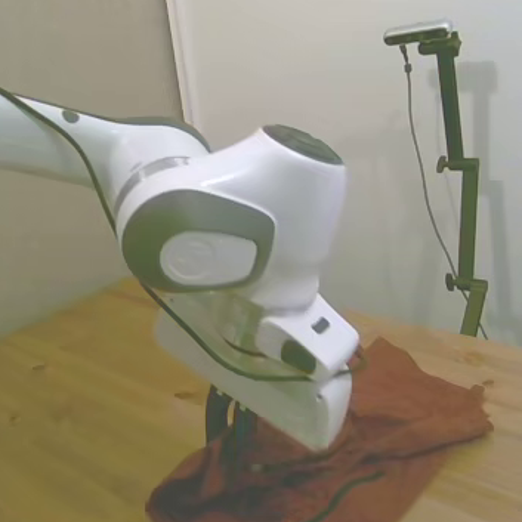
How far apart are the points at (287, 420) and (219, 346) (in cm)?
8.8
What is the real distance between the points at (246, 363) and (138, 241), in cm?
18.2
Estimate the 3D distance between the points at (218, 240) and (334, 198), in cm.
10.0
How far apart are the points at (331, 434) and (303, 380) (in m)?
0.054
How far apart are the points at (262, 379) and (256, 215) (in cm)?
17.4
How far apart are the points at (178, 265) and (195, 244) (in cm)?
2.0
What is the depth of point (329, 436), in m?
0.484
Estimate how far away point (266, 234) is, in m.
0.421
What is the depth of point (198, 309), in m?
0.536
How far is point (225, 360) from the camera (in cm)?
53.2
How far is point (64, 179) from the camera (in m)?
0.493
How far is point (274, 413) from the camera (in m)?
0.513
